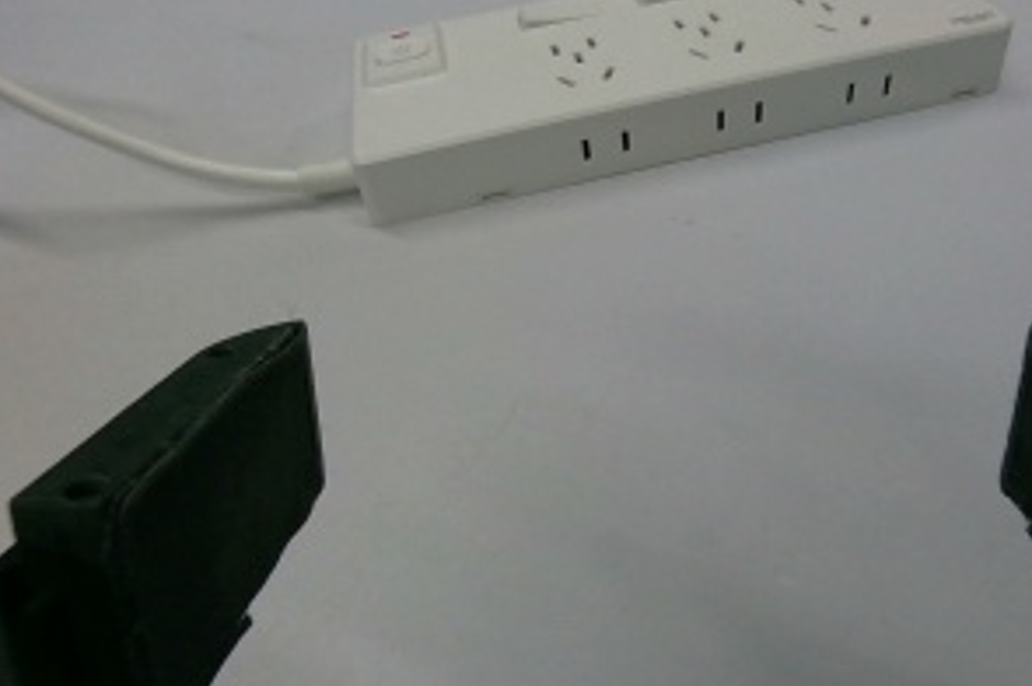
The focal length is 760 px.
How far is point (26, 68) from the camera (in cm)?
35.9
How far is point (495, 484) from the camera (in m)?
0.166
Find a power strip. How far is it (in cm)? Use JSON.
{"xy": [571, 89], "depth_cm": 23.8}
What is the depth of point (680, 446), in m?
0.169
